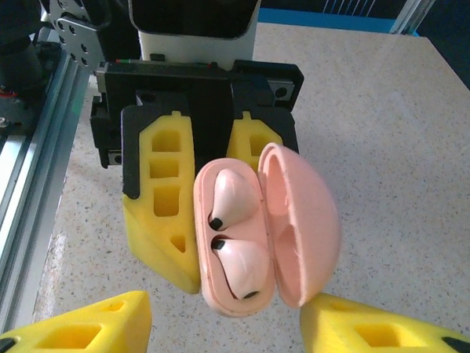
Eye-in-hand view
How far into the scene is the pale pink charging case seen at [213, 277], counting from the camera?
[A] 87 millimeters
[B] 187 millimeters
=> A
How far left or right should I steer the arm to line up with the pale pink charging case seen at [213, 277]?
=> left 3 millimeters
